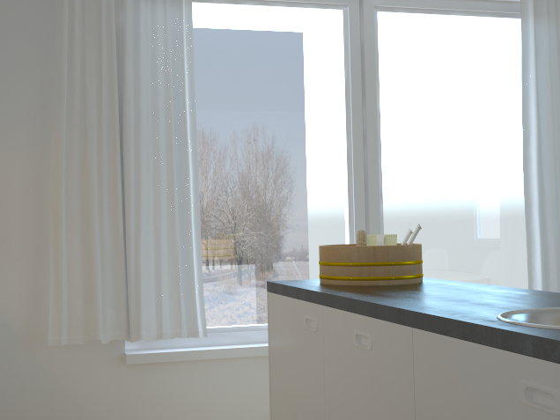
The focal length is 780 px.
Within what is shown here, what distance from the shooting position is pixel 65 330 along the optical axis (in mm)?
3722

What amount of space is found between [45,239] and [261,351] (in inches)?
48.8

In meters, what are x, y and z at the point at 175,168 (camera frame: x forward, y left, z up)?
(3.90, 0.53, 0.21)

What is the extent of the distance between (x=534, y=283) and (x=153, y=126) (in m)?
2.34

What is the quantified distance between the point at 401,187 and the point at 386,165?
0.16m

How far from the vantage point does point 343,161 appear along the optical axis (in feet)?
14.4

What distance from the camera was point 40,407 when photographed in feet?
12.3

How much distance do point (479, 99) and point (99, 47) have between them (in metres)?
2.23

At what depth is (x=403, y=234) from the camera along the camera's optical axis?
448cm

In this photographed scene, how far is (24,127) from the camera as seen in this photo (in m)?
3.76

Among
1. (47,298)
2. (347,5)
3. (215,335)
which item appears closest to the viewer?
(47,298)

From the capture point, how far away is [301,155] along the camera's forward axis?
4304mm

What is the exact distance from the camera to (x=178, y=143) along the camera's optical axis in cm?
396

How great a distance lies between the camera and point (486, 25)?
4.69 m

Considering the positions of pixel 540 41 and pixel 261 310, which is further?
pixel 540 41

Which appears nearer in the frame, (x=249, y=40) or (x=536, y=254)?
(x=249, y=40)

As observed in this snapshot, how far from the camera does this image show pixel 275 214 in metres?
4.25

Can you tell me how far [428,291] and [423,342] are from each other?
59 cm

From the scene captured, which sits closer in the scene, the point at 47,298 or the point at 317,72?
the point at 47,298

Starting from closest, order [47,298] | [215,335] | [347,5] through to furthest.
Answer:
[47,298] < [215,335] < [347,5]

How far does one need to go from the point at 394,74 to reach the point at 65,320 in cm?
227

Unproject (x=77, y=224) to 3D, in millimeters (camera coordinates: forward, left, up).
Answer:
(3762, 990, -74)

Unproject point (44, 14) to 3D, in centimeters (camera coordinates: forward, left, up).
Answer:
(381, 117, 98)
